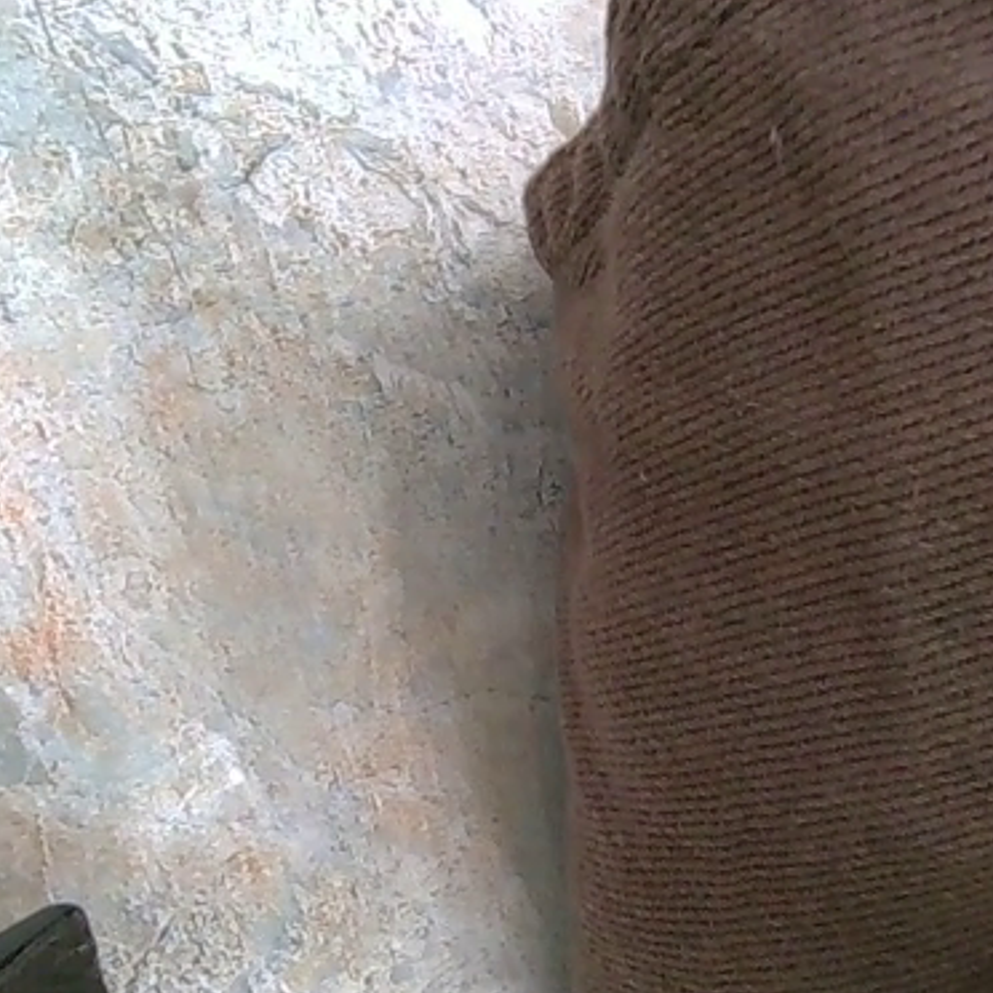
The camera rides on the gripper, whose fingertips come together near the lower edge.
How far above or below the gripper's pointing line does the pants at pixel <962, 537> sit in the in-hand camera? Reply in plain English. Nudge it 1.4 inches up.
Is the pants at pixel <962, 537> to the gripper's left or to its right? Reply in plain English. Right, no doubt.
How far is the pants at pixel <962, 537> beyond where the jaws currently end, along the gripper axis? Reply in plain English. Looks like 0.5 inches.
